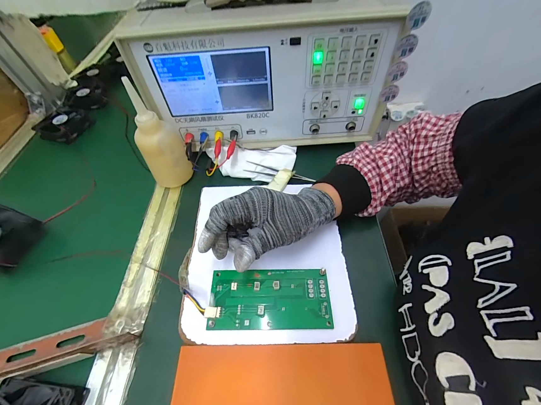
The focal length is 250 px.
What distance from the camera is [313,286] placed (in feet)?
0.938

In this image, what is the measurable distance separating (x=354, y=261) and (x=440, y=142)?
187mm

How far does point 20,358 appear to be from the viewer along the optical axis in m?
0.272

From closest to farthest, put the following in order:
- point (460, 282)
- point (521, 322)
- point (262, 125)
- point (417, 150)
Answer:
point (521, 322), point (460, 282), point (417, 150), point (262, 125)

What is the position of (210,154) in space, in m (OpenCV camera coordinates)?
(-0.103, -0.083, 0.425)

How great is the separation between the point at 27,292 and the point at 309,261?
0.387m

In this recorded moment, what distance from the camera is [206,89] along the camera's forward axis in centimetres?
35.3

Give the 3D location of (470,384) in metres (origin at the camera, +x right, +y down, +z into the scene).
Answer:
(0.142, 0.129, 0.175)

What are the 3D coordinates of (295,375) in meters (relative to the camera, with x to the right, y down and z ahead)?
(0.024, 0.165, 0.236)

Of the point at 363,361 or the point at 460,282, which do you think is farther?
the point at 363,361

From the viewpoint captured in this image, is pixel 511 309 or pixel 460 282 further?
pixel 460 282

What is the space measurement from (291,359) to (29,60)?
2.404ft

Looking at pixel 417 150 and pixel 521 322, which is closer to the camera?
pixel 521 322

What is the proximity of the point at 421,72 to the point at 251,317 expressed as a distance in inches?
21.61

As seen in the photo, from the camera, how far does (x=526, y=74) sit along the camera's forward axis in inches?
19.90

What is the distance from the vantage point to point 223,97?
0.368 m

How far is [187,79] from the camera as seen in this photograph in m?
0.341

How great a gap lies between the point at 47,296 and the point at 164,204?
0.197 m

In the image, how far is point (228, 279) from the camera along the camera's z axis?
0.295 m

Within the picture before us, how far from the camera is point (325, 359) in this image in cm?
24.2

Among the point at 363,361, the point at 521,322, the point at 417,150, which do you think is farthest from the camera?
the point at 417,150

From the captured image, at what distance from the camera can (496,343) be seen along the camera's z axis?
171 mm

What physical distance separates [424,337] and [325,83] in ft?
1.041
